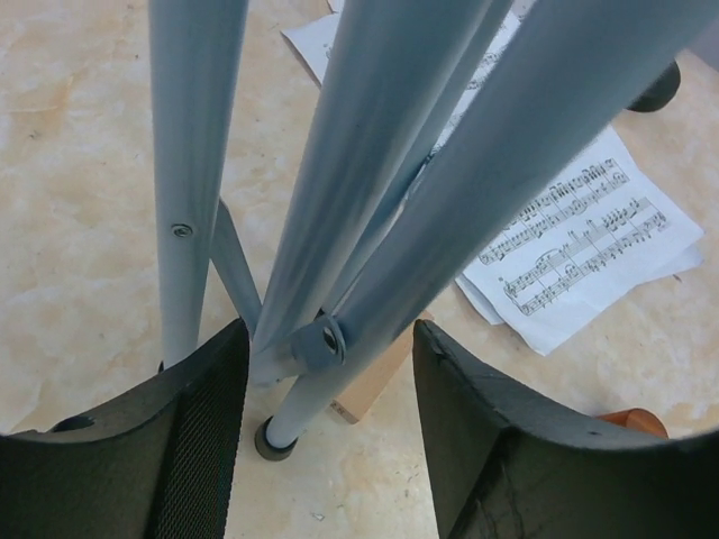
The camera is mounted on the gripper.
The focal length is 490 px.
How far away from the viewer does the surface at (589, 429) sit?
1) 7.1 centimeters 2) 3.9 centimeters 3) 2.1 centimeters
1) 7.1 centimeters
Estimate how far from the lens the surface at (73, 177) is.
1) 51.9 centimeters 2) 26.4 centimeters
2) 26.4 centimeters
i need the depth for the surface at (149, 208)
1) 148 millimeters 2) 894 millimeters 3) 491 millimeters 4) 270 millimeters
4) 270 millimeters
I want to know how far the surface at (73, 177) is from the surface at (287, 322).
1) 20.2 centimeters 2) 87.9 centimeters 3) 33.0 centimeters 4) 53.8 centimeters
1) 20.2 centimeters
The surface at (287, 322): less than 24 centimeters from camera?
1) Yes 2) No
1) Yes
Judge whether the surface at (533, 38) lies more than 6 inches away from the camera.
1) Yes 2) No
2) No
